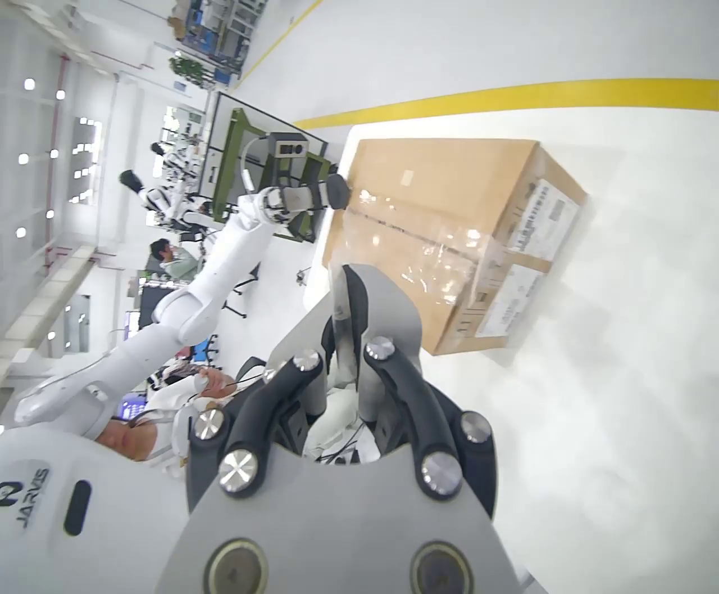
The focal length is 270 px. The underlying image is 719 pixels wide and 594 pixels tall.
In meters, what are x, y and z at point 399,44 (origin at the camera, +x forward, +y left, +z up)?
(1.612, -0.341, 1.566)

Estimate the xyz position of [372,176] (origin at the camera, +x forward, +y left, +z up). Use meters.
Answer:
(0.428, -0.040, 0.180)

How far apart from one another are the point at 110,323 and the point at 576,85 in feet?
23.757

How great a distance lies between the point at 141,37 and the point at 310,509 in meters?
7.712

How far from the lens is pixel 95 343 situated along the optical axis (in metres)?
5.059

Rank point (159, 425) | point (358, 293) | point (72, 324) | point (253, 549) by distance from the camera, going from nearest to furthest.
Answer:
point (253, 549) → point (358, 293) → point (159, 425) → point (72, 324)

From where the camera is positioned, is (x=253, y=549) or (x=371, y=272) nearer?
(x=253, y=549)

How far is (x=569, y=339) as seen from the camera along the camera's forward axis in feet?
1.066

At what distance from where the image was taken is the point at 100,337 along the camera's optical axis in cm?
510.5

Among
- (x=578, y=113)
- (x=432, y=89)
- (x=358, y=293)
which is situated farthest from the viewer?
(x=432, y=89)

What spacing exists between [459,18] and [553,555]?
79.63 inches

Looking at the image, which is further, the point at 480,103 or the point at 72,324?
the point at 72,324

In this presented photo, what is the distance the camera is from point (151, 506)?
0.357 meters

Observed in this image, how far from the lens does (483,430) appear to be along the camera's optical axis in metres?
0.065

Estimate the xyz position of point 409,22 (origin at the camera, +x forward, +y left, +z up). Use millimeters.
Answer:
(1551, -399, 1667)

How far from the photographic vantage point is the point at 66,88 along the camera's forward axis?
15.247ft

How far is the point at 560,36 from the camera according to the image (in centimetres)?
88.9

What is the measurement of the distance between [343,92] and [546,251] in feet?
7.667

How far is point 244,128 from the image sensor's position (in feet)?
5.211

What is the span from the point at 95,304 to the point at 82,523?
263.24 inches

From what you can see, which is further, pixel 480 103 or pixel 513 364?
pixel 480 103

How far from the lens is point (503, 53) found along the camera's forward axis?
42.13 inches

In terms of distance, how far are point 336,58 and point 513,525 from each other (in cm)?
301.8
